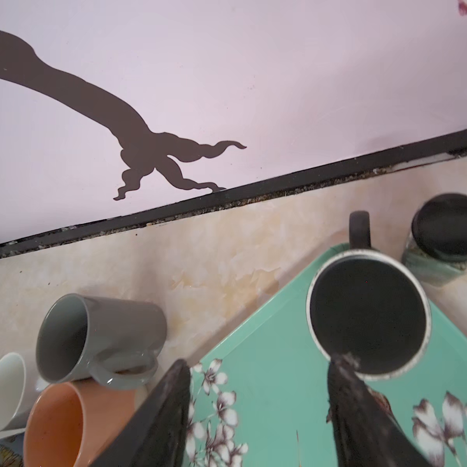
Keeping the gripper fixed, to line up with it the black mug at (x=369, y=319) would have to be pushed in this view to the left.
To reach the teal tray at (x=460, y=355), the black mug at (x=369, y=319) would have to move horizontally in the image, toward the right.
